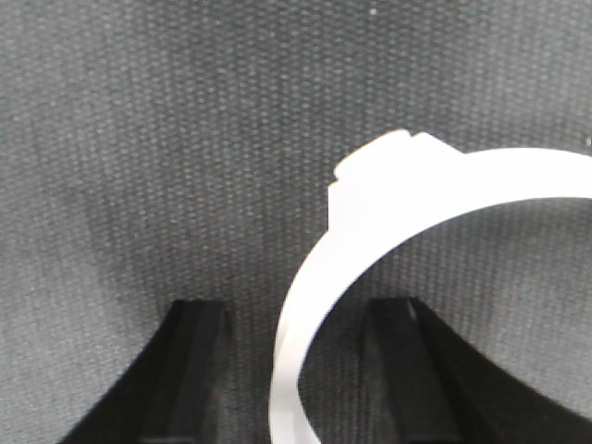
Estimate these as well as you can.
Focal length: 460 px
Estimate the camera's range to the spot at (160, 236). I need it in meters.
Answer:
About 0.113 m
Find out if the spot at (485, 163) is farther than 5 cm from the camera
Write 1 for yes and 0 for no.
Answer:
1
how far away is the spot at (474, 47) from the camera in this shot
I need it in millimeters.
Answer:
About 99 mm
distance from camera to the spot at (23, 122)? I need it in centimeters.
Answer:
About 10.4 cm
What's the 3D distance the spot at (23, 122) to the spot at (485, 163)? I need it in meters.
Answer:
About 0.100 m
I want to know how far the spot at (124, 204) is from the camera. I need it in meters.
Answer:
About 0.110 m
